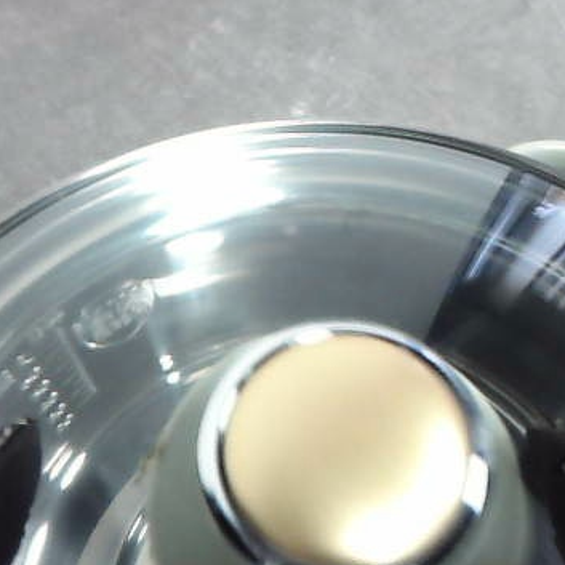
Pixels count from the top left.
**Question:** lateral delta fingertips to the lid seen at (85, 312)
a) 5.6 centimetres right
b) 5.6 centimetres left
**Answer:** b) 5.6 centimetres left

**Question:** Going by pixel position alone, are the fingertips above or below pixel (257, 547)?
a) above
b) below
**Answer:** a) above

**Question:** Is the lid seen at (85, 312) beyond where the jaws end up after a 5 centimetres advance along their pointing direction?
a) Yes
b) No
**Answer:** a) Yes

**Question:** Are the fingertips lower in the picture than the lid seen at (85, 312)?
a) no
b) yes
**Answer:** b) yes

